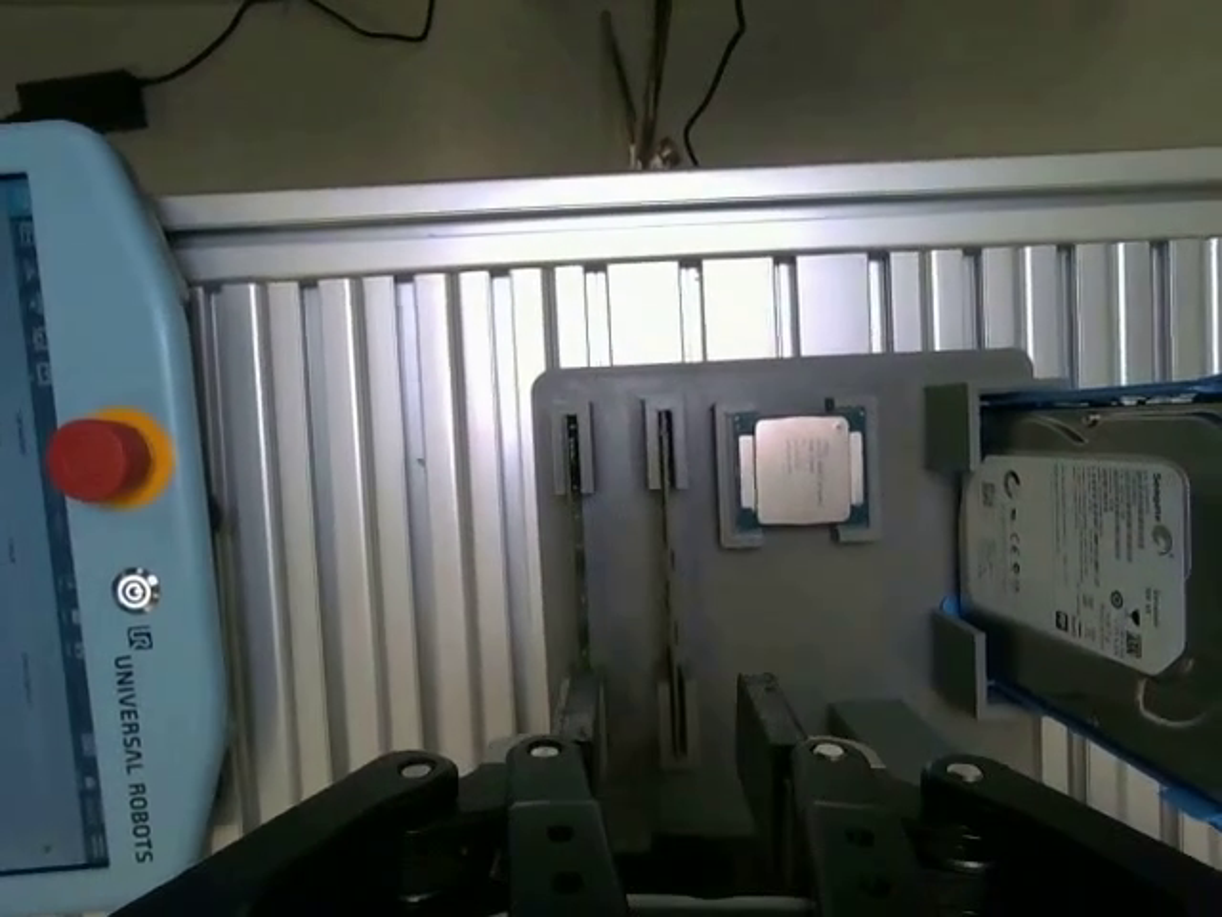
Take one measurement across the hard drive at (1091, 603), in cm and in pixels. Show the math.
Physical span ~ 10.5 cm
Opposite edges: (1091, 394), (1091, 734)
Span in the image = 734 - 394 = 340 px
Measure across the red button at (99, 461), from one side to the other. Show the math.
Physical span ~ 2.7 cm
Opposite edges: (99, 421), (99, 501)
Span in the image = 501 - 421 = 80 px
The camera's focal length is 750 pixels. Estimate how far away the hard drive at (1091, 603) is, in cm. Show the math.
Depth = focal length * physical span / span in the image = 750 * 10.5 / 340 = 23.2 cm
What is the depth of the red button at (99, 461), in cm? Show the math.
Depth = focal length * physical span / span in the image = 750 * 2.7 / 80 = 25.3 cm
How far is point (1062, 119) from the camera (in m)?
1.103
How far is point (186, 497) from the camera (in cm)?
27.5
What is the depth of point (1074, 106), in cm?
110.3
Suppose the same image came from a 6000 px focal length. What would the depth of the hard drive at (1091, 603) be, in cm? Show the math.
Depth = focal length * physical span / span in the image = 6000 * 10.5 / 340 = 185.3 cm
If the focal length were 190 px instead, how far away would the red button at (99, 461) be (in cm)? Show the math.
Depth = focal length * physical span / span in the image = 190 * 2.7 / 80 = 6.4 cm
